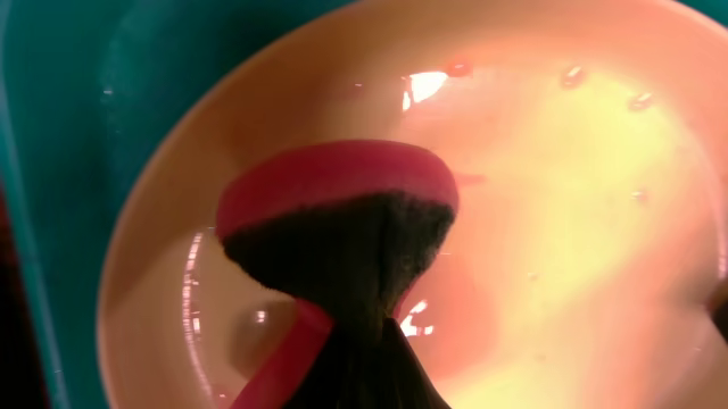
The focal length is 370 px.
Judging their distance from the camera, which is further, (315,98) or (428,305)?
(428,305)

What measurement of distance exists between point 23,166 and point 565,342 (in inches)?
6.19

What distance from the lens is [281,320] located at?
10.6 cm

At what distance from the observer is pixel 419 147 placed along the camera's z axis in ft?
0.311

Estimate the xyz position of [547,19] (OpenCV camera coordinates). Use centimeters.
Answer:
(4.3, -4.4, 8.6)

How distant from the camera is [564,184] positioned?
103 millimetres

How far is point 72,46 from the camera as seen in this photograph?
8.2cm

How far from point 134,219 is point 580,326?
0.445 feet

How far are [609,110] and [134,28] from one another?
12.0 cm

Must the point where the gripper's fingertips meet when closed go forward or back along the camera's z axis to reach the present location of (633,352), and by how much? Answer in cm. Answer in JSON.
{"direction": "forward", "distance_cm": 2.7}

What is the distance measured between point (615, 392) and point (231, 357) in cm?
13.0

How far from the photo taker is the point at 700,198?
106 millimetres

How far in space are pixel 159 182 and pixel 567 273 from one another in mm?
118

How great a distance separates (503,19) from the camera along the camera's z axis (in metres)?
0.085

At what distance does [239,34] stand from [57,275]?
0.076m

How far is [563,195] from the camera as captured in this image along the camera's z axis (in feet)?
0.343

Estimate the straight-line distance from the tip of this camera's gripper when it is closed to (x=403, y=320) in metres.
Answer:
0.020

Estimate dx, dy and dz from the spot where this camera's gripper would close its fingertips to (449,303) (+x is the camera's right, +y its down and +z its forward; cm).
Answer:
(2.6, -0.4, 1.5)

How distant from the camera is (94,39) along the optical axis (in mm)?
83

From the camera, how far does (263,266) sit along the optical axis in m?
0.094

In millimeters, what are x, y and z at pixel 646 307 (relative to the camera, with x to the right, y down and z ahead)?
(90, 33, 117)

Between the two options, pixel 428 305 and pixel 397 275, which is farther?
pixel 428 305

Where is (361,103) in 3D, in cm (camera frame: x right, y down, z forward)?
(-0.1, -2.5, 9.1)

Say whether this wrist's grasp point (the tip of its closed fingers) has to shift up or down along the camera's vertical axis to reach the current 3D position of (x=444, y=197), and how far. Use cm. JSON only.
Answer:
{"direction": "up", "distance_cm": 3.6}
